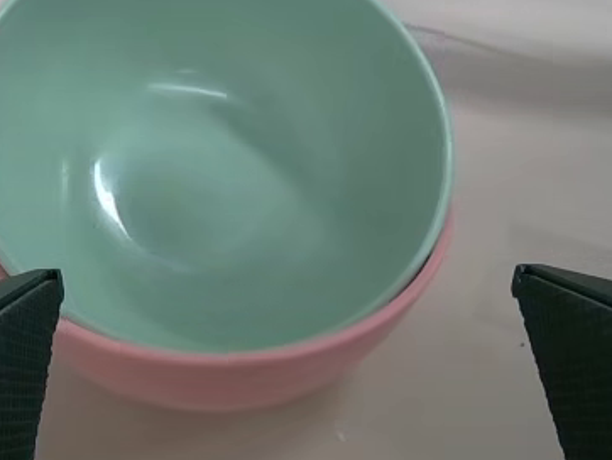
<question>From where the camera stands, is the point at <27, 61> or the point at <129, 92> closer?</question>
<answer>the point at <27, 61></answer>
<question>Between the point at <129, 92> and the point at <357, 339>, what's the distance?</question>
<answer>about 12 cm</answer>
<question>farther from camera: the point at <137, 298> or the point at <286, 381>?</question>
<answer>the point at <137, 298></answer>
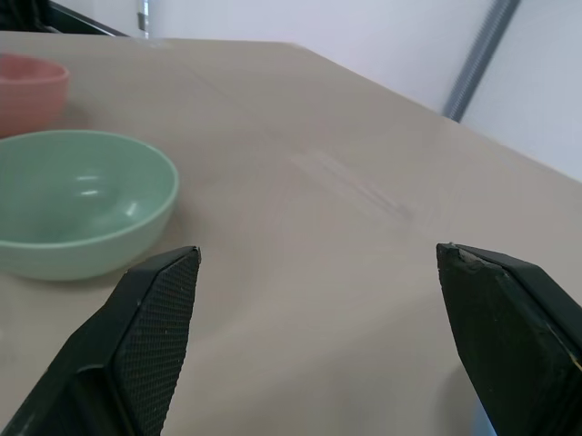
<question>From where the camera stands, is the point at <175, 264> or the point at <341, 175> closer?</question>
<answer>the point at <175, 264></answer>
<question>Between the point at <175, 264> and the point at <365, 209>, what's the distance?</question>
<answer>about 32 cm</answer>
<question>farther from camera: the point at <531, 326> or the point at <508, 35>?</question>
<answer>the point at <508, 35></answer>
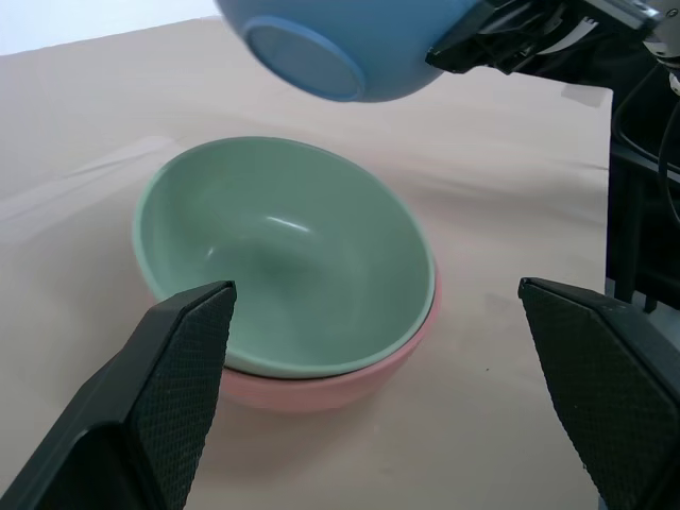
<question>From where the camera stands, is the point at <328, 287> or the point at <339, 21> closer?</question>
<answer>the point at <339, 21></answer>
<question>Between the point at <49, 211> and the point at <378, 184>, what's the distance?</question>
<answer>about 25 cm</answer>
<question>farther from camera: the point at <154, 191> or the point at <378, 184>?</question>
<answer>the point at <378, 184></answer>
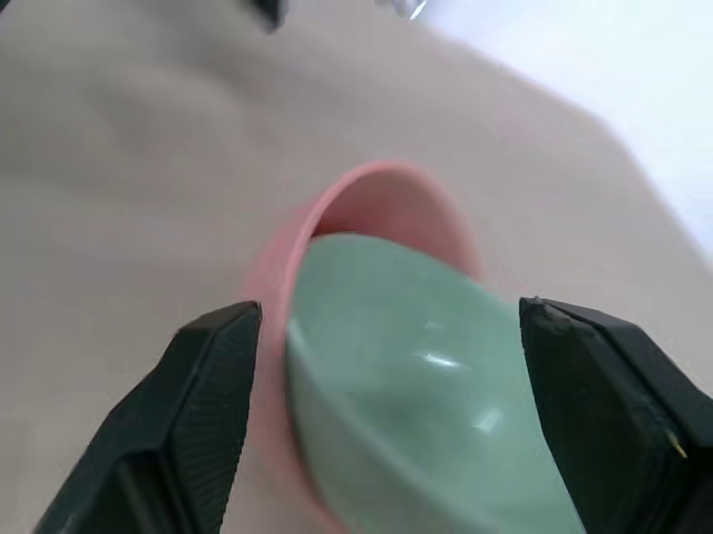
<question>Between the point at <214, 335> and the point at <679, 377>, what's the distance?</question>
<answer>about 7 cm</answer>
